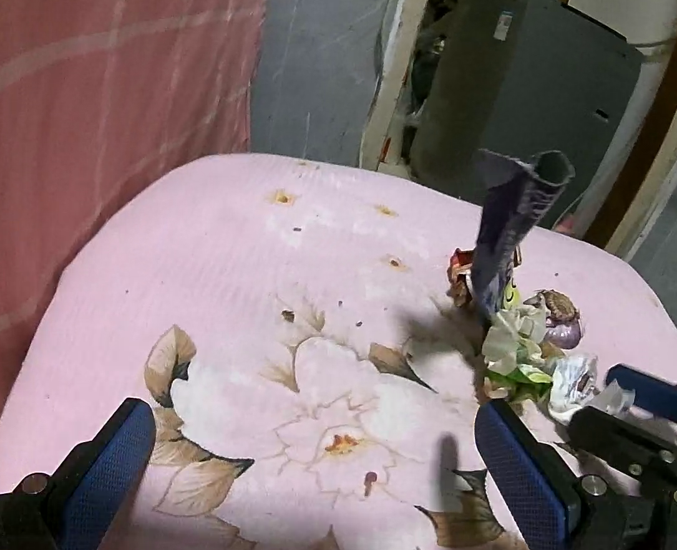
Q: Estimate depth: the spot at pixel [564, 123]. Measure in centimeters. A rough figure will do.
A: 96 centimeters or so.
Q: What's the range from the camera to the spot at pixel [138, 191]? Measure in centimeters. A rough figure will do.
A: It's 24 centimeters away.
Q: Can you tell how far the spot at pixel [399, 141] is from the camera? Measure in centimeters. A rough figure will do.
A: Estimated at 157 centimeters.
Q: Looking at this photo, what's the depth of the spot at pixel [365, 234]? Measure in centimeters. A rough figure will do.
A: I'd estimate 22 centimeters.
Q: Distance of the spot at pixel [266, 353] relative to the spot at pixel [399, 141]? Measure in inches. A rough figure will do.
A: Looks like 62 inches.
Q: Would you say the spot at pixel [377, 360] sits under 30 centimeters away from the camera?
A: yep
